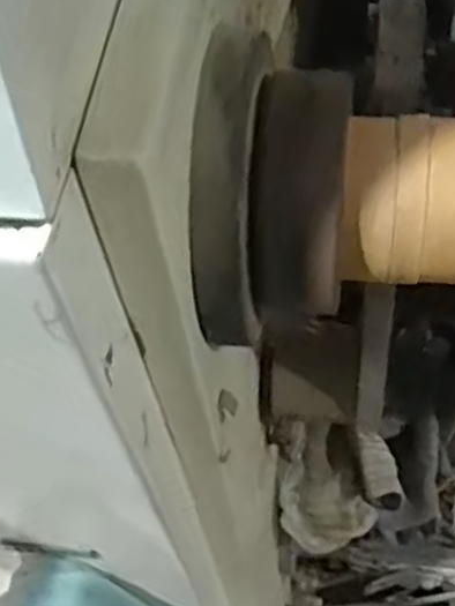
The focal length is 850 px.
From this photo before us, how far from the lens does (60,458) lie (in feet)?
1.807

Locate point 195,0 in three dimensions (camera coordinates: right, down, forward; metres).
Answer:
(-0.012, -0.122, 0.362)

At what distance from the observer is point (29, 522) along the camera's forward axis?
1.811 ft

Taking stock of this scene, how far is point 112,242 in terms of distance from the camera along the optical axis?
342 mm

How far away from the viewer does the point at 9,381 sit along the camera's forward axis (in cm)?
50.8

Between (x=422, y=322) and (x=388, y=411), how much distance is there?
0.382 feet

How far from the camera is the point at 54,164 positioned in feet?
0.935

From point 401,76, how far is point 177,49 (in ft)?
0.502

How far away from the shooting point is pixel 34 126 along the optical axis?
27.0 cm

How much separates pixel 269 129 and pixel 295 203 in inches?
1.36

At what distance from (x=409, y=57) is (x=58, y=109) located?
0.730 feet

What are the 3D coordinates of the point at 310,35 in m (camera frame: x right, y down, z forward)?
(0.078, -0.246, 0.811)

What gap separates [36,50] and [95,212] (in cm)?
6.8

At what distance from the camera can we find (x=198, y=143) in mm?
364

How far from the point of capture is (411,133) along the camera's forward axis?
0.399m

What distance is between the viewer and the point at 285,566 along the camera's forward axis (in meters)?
0.993

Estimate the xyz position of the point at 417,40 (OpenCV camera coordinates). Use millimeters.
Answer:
(98, -133, 443)
